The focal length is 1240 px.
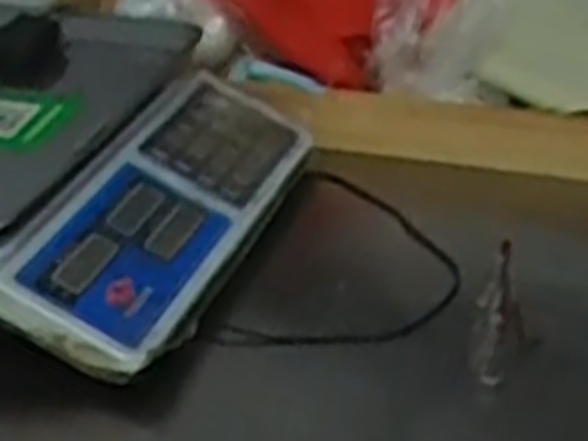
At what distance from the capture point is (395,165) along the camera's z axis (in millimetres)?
1023

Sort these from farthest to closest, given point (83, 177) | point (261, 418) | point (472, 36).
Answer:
1. point (472, 36)
2. point (83, 177)
3. point (261, 418)

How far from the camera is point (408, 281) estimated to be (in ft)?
3.018

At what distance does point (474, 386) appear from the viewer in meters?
0.778

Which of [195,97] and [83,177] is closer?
[83,177]

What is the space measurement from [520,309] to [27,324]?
319 mm

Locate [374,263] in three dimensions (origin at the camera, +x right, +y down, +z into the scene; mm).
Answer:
(61, 33, 941)

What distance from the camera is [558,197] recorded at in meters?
0.959

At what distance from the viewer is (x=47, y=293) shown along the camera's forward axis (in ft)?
2.600

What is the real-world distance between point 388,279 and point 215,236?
14.2 centimetres

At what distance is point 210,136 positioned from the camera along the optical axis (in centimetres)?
94.8

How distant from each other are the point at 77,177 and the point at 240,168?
0.419ft

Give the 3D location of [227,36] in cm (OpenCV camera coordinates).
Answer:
(-5.6, -15.5, 105.8)

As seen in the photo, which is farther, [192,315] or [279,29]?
[279,29]

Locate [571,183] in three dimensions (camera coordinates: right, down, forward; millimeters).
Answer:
(216, -29, 966)

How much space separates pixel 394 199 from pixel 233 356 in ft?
0.703

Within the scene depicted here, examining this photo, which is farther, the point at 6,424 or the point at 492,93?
the point at 492,93

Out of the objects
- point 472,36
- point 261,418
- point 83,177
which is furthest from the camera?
point 472,36

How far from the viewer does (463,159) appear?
1.012 metres

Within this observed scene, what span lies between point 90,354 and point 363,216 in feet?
0.886

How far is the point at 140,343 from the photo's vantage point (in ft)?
2.545

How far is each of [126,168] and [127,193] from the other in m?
0.020

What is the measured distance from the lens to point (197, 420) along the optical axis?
81.6 cm
